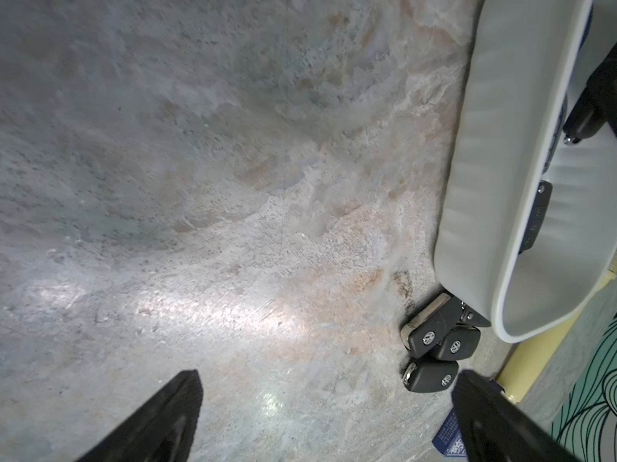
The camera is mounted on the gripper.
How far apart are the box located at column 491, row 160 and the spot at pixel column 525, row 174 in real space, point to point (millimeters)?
23
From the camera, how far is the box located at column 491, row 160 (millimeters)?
153
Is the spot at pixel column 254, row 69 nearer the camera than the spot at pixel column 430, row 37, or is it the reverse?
spot at pixel column 254, row 69
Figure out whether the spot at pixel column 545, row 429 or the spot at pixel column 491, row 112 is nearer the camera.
spot at pixel column 491, row 112
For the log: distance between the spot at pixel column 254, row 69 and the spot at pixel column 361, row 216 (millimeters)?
98
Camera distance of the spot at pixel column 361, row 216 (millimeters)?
172
